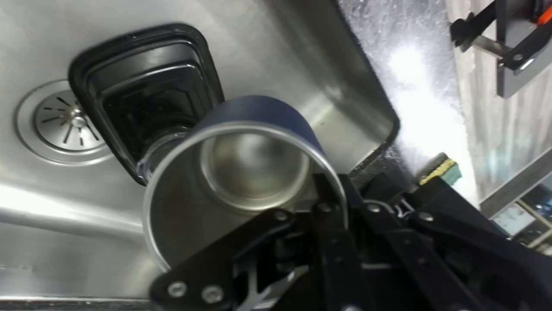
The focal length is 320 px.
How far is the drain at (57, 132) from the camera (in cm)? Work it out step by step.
Actual size ≈ 9.6 cm
Endpoints: (32, 91), (76, 163)
Size in the image = √((76 - 32)² + (163 - 91)²) = 84 px
Distance = focal length · actual size / size in the image = 320 · 9.6 / 84 = 36.6 cm
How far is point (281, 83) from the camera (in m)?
0.438
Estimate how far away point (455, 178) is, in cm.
56.4
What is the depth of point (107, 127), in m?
0.316
